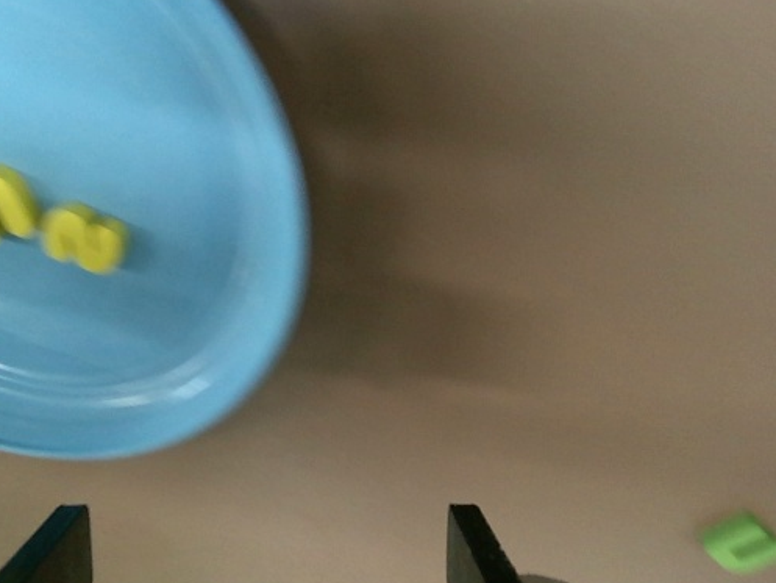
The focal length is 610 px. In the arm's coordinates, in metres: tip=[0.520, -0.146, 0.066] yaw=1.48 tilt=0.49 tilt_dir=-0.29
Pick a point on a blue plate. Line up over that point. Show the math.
Blue plate: pixel (46, 42)
Where the gripper would land: (301, 351)
Error right in the picture ≈ -0.070 m
Error up in the picture ≈ 0.109 m
Picture right, in the arm's axes = (cos(yaw), sin(yaw)) = (cos(1.48), sin(1.48)) = (0.091, 0.996)
Picture up, in the arm's axes = (-sin(yaw), cos(yaw)) = (-0.996, 0.091)
Move = error right × picture right + error up × picture up = -0.070 × (0.091, 0.996) + 0.109 × (-0.996, 0.091) = (-0.115, -0.060) m
New position = tip + move = (0.520, -0.146) + (-0.115, -0.060) = (0.405, -0.206) m
Distance to move = √((-0.115)² + (-0.060)²) = 0.130 m
Lined up already (within 0.02 m)? 0.130 ≥ 0.02, so no
